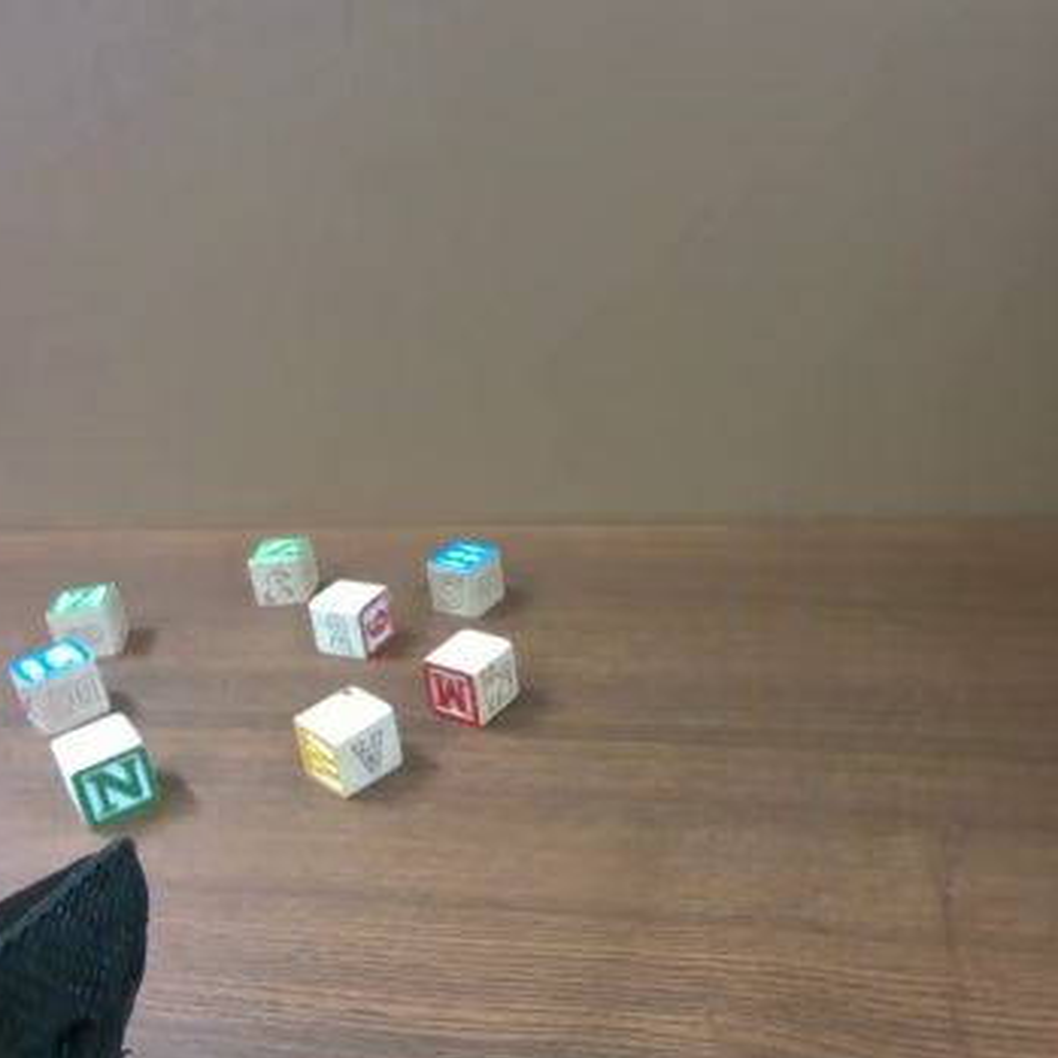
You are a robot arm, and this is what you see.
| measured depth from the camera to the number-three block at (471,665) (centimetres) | 43.8 |
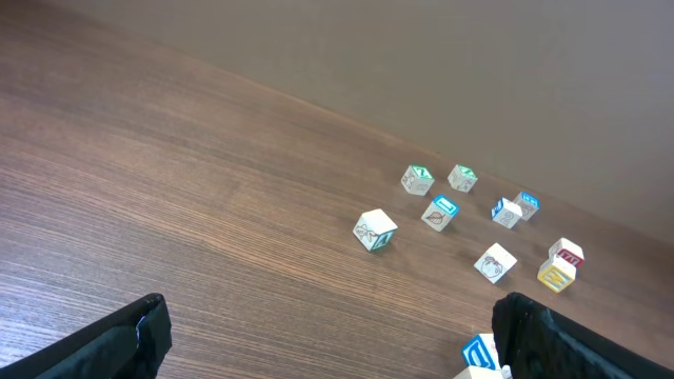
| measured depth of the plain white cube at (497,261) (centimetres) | 39.0 |
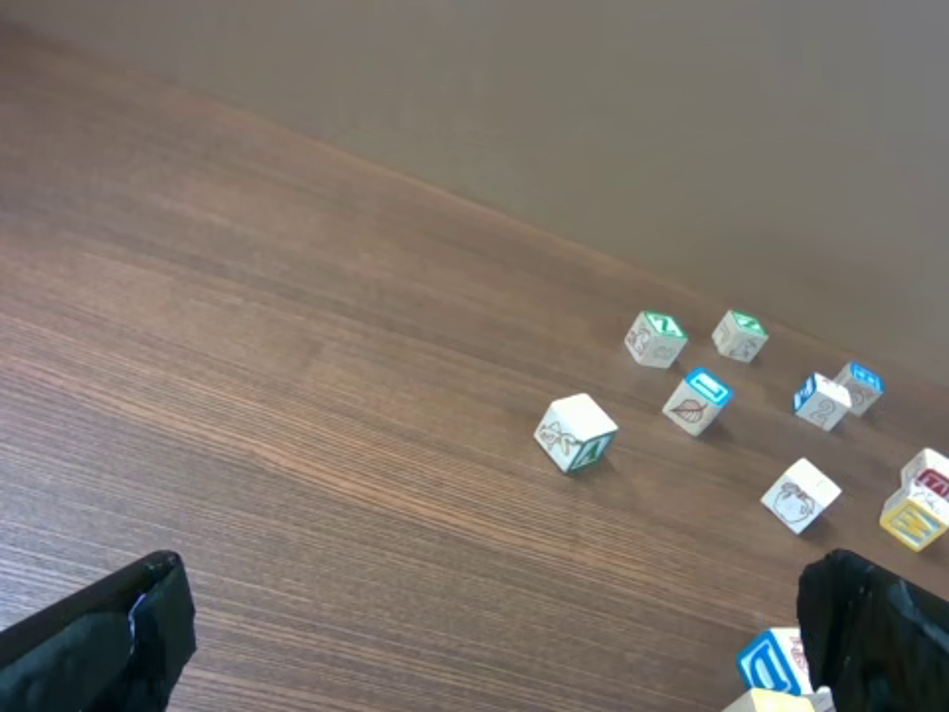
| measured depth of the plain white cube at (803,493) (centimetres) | 39.2 |
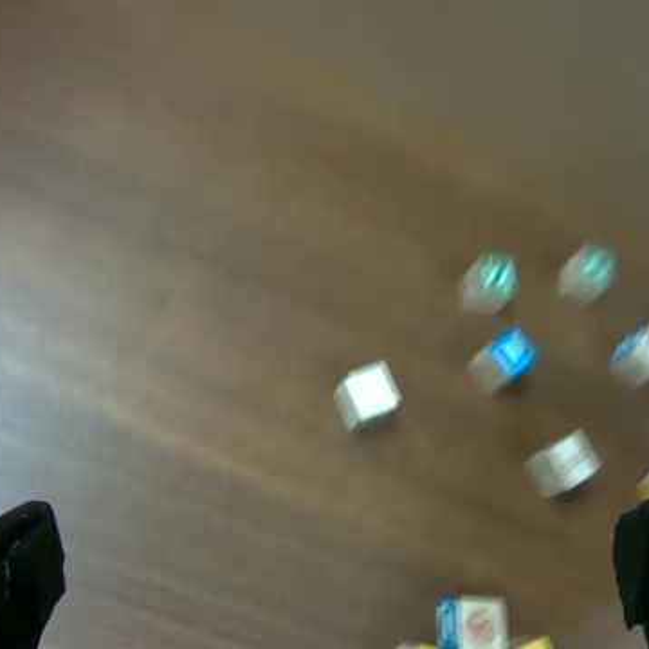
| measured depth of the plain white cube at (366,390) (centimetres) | 39.8 |
